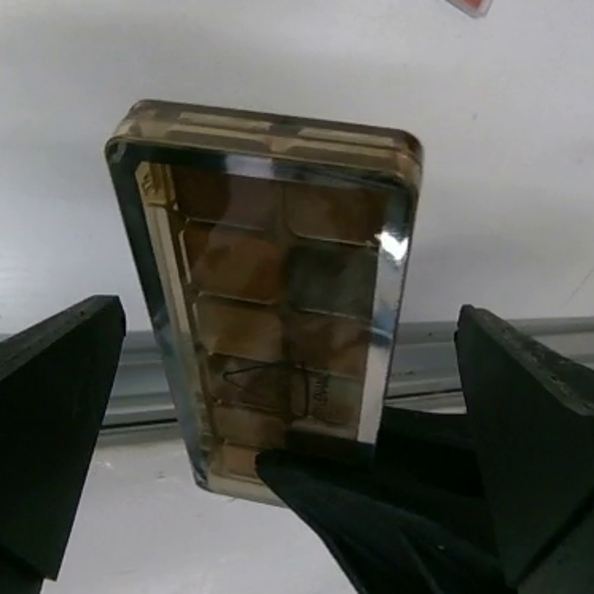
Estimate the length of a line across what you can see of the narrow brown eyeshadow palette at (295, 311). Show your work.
True size: about 5.5 cm
Endpoints: (143, 293), (396, 324)
Size in pixels = sqrt((396 - 143)^2 + (324 - 293)^2) = 255 px
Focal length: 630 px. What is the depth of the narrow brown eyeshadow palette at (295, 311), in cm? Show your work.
Depth = focal length * true size / size in pixels = 630 * 5.5 / 255 = 13.6 cm
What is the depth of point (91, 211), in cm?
30.1
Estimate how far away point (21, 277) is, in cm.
29.7
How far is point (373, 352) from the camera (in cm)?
13.3
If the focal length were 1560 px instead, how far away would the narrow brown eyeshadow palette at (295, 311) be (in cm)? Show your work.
Depth = focal length * true size / size in pixels = 1560 * 5.5 / 255 = 33.6 cm
